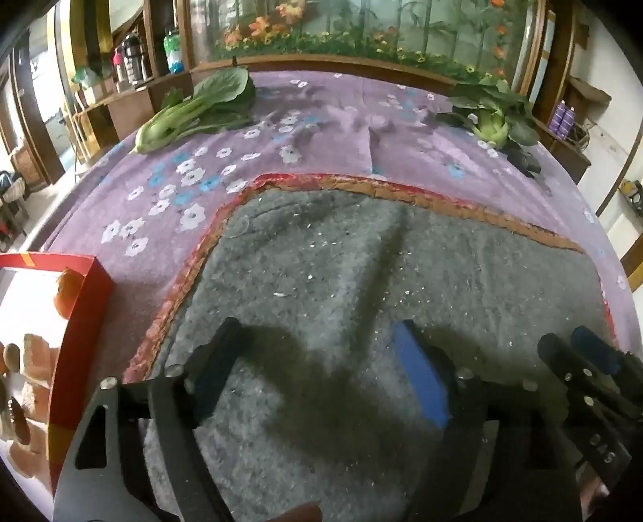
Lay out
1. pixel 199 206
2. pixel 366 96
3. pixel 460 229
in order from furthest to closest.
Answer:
pixel 366 96
pixel 199 206
pixel 460 229

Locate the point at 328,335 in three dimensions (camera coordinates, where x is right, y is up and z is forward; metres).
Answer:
(0.005, -0.035, 0.116)

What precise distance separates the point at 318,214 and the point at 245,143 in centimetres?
18.8

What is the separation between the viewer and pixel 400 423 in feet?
0.291

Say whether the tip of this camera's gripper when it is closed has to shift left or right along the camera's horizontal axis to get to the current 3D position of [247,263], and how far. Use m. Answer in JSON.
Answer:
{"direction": "left", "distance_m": 0.042}

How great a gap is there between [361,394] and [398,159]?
220 mm

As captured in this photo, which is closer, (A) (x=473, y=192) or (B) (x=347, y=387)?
(B) (x=347, y=387)

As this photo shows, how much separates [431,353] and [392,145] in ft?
0.802

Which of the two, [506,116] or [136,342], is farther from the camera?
[506,116]

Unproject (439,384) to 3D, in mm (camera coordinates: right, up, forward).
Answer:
(40, -40, 67)

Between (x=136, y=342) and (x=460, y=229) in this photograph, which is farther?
(x=460, y=229)

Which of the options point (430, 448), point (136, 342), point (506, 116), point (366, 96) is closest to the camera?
point (430, 448)

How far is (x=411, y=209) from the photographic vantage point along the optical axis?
0.173m

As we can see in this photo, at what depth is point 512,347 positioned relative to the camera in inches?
4.13

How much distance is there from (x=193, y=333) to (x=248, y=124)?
1.092ft

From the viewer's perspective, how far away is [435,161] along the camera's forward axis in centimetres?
22.9

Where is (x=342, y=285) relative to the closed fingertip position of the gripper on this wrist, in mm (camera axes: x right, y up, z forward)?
(13, 22, 4)

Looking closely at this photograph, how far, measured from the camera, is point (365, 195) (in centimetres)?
18.1

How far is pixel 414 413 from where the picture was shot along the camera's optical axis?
9.1 cm

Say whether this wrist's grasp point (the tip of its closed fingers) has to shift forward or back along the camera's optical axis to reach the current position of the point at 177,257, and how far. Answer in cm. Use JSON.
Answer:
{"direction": "forward", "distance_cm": 2.6}

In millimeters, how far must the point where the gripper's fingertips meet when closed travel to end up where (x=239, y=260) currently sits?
61

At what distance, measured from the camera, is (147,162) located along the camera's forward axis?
0.284 meters

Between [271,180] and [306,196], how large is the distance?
0.106 feet

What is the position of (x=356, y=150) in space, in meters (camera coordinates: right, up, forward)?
(0.041, 0.120, 0.246)

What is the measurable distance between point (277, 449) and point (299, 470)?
0.043ft

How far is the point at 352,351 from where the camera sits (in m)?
0.111

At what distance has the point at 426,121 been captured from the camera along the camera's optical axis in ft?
1.078
